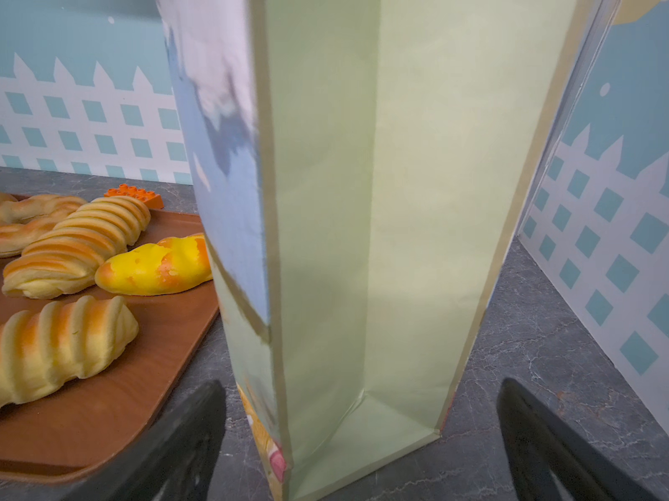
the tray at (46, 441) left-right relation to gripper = left
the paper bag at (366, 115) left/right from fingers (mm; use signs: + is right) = 3
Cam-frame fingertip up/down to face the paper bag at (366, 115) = up
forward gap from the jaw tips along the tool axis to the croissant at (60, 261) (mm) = 151
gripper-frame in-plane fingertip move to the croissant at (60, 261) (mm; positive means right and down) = (-260, 39)
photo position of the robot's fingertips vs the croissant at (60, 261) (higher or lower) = lower
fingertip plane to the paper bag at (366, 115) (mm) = 36
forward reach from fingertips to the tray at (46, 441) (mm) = 42
